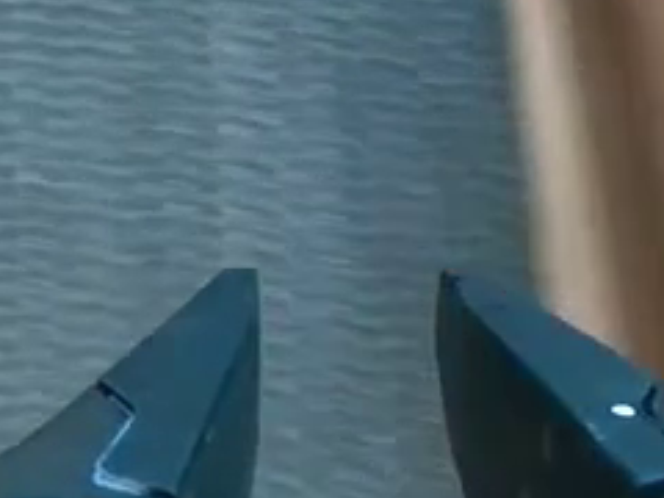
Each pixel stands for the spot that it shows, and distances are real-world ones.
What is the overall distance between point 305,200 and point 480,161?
0.139ft

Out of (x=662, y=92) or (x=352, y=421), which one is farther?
(x=352, y=421)

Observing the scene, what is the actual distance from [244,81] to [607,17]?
8.5 cm

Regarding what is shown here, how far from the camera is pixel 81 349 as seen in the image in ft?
0.70

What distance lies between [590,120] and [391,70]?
4.8cm

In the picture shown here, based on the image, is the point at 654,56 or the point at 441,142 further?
the point at 441,142

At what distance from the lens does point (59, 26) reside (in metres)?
0.22

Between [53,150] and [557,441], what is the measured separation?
0.560 ft

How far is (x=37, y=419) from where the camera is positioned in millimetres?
213

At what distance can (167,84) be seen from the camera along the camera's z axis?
0.22 metres

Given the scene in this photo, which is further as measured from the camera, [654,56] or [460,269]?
[460,269]

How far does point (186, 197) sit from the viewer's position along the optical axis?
0.22m

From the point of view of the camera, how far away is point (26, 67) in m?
0.22

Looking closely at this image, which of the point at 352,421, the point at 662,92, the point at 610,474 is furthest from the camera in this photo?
the point at 352,421

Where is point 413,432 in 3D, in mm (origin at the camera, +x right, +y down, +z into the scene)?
(18, 41, 212)

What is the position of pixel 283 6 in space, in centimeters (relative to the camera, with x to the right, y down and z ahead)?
(-1.2, -6.0, 22.0)

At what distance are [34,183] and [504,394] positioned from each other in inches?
6.32

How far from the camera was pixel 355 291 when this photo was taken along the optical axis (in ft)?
0.70

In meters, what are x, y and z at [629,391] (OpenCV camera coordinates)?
(0.024, 0.011, 0.077)

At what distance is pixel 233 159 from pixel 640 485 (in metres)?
0.16

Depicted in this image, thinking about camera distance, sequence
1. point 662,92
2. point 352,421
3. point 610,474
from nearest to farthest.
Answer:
1. point 610,474
2. point 662,92
3. point 352,421

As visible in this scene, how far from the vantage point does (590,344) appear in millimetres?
87

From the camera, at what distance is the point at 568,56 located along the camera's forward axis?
0.22m
